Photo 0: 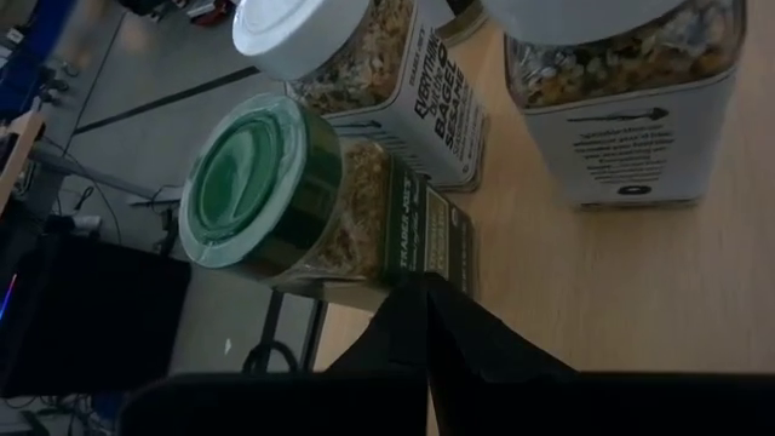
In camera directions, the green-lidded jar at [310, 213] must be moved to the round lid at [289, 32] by 7 millimetres left, 45 millimetres up and 7 millimetres forward.
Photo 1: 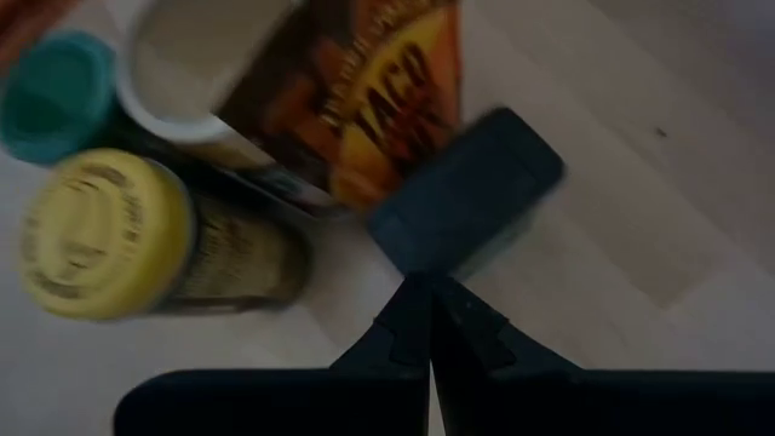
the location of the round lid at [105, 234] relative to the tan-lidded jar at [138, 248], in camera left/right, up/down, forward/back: 10 millimetres left, 4 millimetres up and 1 millimetre forward
